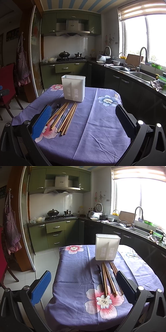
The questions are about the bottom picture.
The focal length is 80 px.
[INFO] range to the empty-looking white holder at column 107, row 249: 1.5 ft
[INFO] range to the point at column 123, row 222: 4.6 ft
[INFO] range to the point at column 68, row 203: 7.1 ft
